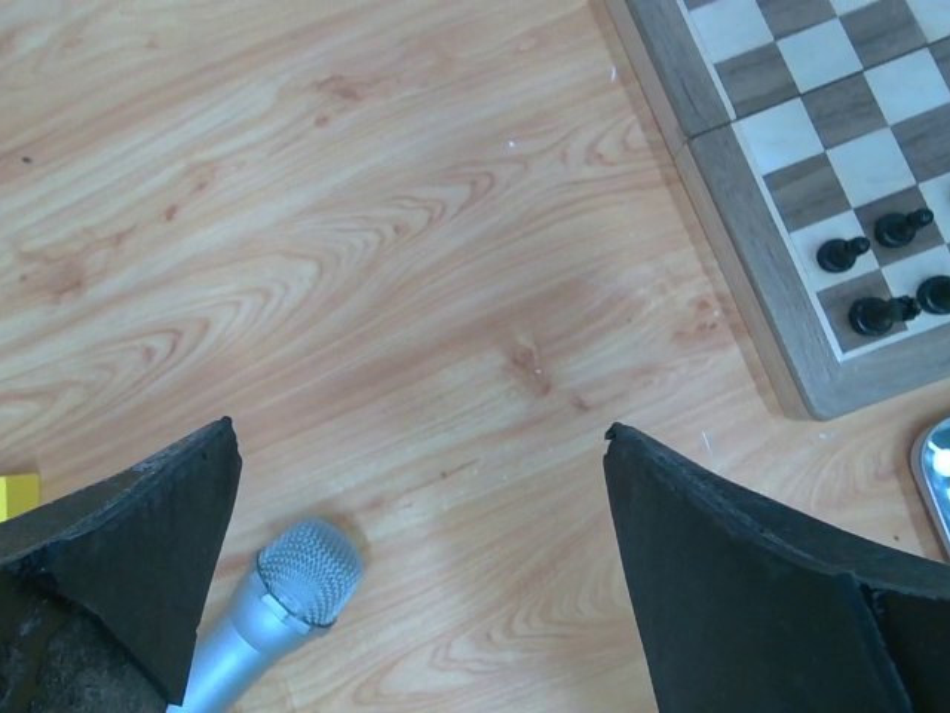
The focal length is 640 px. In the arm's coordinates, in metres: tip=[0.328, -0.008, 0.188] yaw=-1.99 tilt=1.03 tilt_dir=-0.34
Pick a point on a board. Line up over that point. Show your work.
Board: at (837, 104)
Spot straight below the gripper: (467, 444)
Gap right in the picture ≈ 0.174 m
Gap up in the picture ≈ 0.157 m
Picture right, in the arm's axes = (cos(yaw), sin(yaw)) = (cos(-1.99), sin(-1.99)) = (-0.407, -0.913)
Picture up, in the arm's axes = (-sin(yaw), cos(yaw)) = (0.913, -0.407)
Move = gap right · picture right + gap up · picture up = 0.174 · (-0.407, -0.913) + 0.157 · (0.913, -0.407) = (0.073, -0.223) m
Target = tip + move = (0.328, -0.008) + (0.073, -0.223) = (0.401, -0.231) m
Distance to move = √(0.073² + (-0.223)²) = 0.235 m
Lined up already (within 0.02 m)? 0.235 ≥ 0.02, so no
